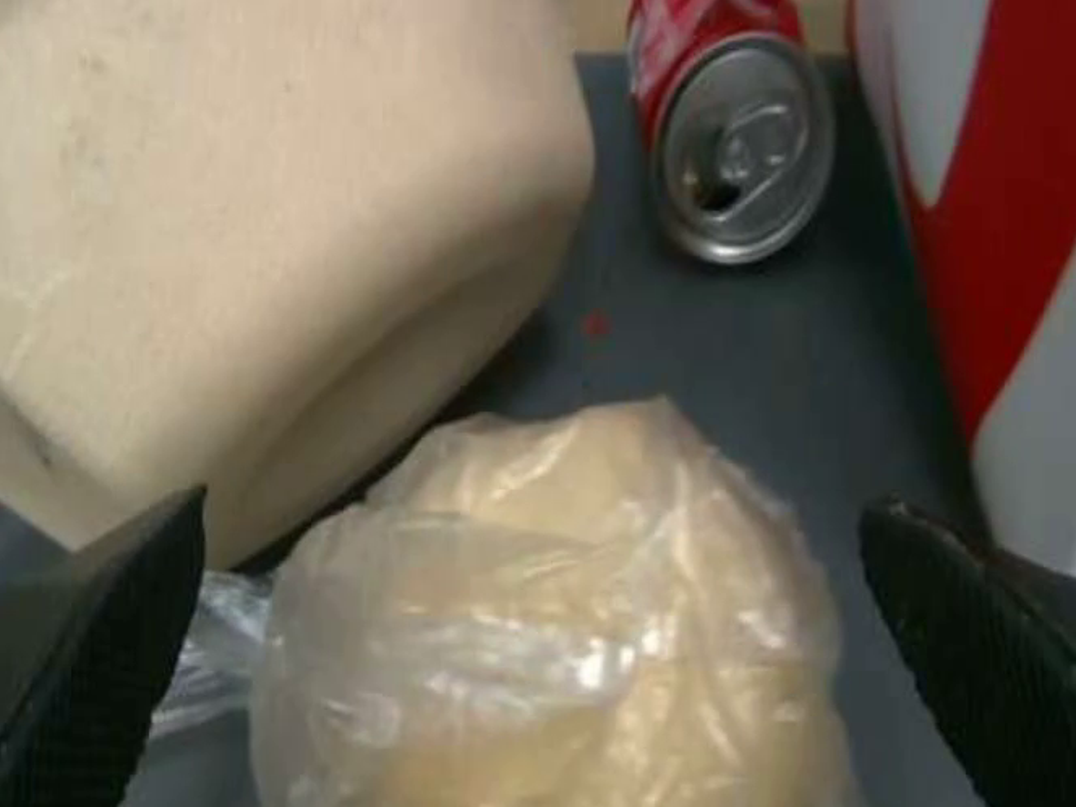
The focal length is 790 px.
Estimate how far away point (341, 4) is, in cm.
14.5
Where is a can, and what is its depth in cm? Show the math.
Position in the image: (733, 106)
Opposite edges: (635, 111), (819, 72)
Size in the image = √((819 − 635)² + (111 − 72)²) = 188 px
Actual size ≈ 5.4 cm
Distance = focal length × actual size ÷ size in the image = 790 × 5.4 ÷ 188 = 22.7 cm
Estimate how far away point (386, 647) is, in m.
0.099
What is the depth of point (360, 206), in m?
0.144
